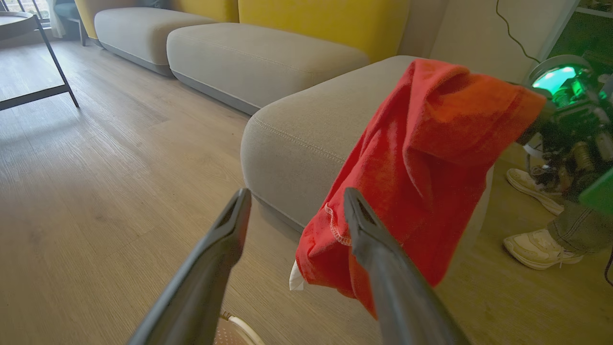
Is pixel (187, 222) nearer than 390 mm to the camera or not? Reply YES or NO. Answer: NO
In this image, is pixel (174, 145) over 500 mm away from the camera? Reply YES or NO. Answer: YES
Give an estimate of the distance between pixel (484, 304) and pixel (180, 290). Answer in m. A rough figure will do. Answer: approx. 0.80 m
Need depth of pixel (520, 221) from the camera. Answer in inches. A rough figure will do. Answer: approx. 33 in
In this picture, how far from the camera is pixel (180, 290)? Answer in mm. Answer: approx. 62 mm
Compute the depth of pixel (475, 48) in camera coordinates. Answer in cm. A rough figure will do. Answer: approx. 140 cm
